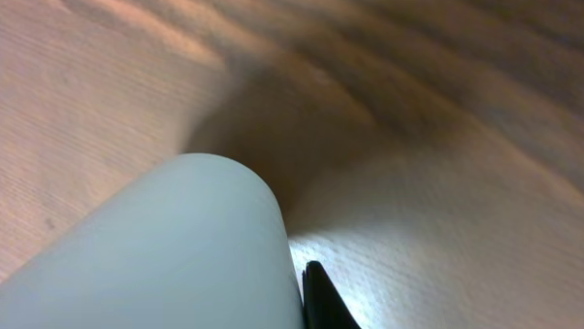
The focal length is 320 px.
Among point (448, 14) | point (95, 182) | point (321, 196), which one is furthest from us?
point (95, 182)

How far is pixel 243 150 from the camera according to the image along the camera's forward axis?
13.0 centimetres

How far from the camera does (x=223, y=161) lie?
0.125 m

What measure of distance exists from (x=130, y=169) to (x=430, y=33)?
0.136 m

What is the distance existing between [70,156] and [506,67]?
18.8 centimetres

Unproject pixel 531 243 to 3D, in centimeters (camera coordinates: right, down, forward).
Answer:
(8.4, 2.8, 11.1)

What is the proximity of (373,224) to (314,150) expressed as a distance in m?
0.037

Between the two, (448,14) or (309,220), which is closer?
(448,14)

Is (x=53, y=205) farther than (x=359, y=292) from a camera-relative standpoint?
Yes

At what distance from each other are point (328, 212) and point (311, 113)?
0.040m

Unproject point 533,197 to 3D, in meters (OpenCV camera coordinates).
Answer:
(0.082, 0.011, 0.107)

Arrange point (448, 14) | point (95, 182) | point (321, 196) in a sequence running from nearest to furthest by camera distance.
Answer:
point (448, 14)
point (321, 196)
point (95, 182)

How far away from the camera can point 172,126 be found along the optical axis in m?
0.135

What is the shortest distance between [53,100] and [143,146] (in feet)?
0.167

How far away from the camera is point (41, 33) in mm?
139

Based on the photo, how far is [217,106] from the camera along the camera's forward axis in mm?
127

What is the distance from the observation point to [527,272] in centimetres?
11.4

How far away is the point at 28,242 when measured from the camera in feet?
0.586

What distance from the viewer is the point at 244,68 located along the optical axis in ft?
0.394

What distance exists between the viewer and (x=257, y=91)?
0.398 ft

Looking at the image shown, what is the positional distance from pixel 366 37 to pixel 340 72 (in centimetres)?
1.4

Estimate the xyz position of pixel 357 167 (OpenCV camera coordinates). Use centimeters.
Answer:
(2.5, 0.1, 11.9)

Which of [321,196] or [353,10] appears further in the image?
[321,196]
